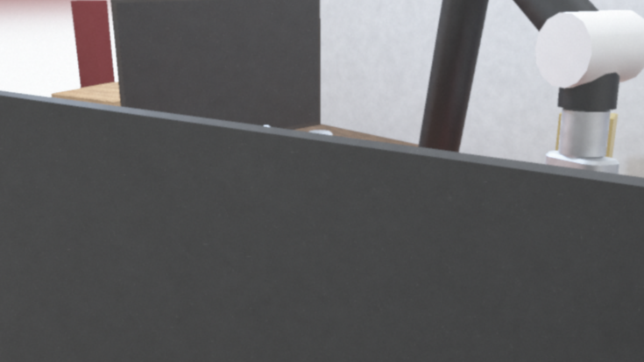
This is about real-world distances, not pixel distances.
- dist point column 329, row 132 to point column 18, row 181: 94 centimeters
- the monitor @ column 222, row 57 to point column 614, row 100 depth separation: 83 centimeters
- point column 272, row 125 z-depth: 175 centimeters
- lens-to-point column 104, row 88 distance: 271 centimeters
